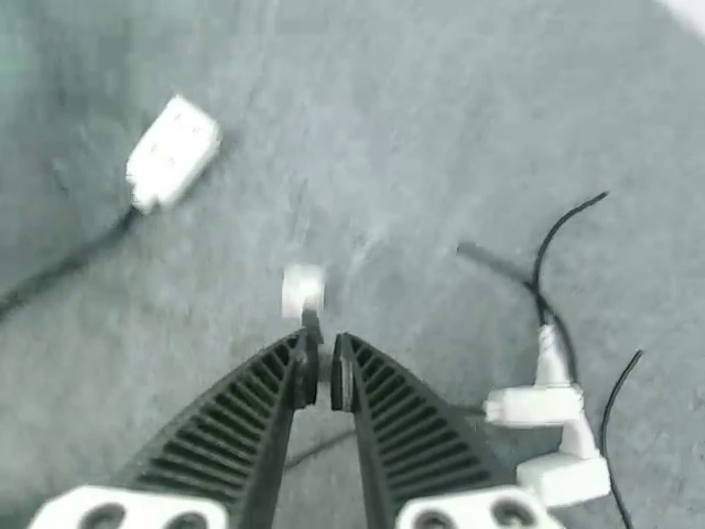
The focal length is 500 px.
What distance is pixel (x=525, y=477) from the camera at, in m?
About 0.302 m.

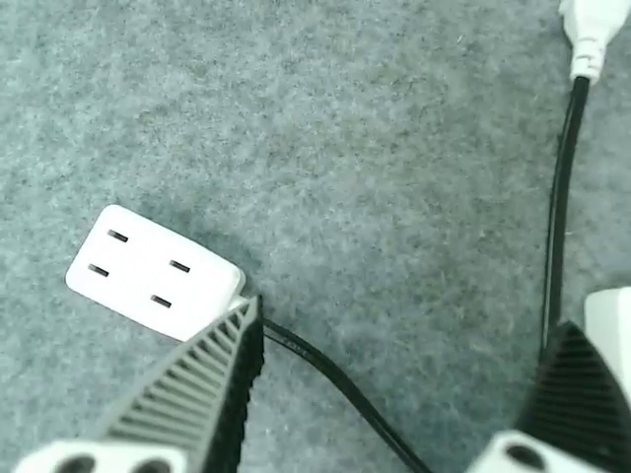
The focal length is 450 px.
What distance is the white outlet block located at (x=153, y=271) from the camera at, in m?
About 0.113 m.

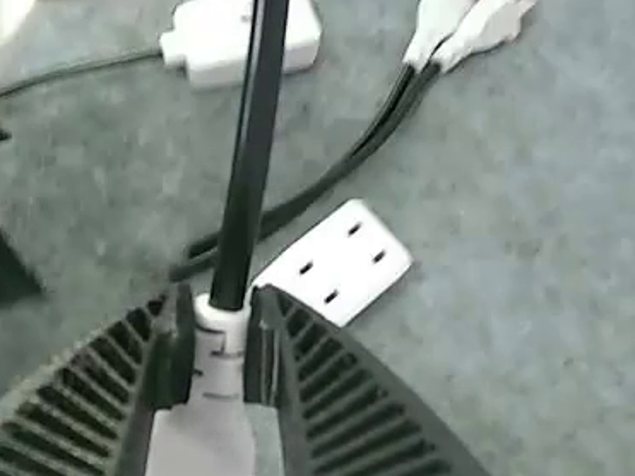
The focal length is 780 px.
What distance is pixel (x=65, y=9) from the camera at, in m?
About 0.285 m.

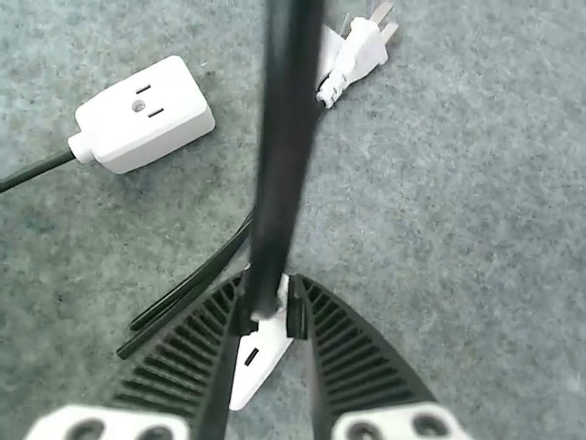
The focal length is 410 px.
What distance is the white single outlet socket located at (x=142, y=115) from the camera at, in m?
About 0.162 m.

